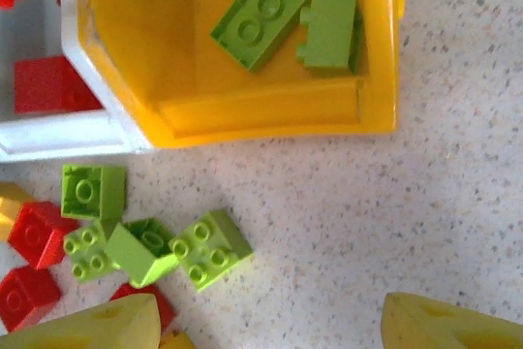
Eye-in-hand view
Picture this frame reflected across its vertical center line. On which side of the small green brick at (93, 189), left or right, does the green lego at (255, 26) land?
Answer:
left
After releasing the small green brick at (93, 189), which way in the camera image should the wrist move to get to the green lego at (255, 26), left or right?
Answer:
right
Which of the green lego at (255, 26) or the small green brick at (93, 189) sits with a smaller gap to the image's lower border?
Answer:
the small green brick
